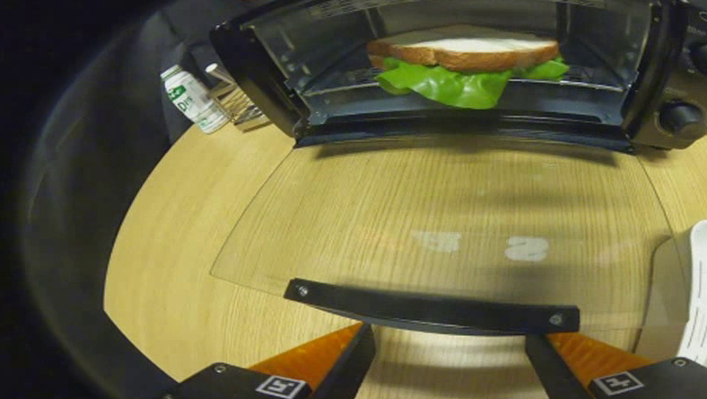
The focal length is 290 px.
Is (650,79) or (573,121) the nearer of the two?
(650,79)

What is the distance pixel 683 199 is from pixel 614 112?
0.333ft

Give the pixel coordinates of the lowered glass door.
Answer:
(451,226)

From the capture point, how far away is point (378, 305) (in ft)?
0.456

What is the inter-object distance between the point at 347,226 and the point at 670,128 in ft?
0.865

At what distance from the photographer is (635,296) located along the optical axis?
4.11 inches

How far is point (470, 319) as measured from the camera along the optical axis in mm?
118

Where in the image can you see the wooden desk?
[163, 252]

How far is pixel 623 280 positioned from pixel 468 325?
110 mm

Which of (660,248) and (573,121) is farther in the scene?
(573,121)

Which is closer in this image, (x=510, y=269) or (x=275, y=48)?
(x=510, y=269)

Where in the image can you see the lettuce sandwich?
[464,64]

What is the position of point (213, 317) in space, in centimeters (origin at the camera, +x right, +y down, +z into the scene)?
(-14.6, 11.9, 24.3)

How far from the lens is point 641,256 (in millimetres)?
117

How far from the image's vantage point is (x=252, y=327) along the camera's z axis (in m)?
0.216

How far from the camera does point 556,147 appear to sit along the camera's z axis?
0.195 metres

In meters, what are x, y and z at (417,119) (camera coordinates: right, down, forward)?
(0.050, -0.078, 0.236)

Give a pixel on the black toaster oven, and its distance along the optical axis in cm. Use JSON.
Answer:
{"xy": [676, 88], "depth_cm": 8.5}

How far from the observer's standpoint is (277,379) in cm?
8.4

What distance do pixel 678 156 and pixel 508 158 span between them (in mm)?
170

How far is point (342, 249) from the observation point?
8.73 inches
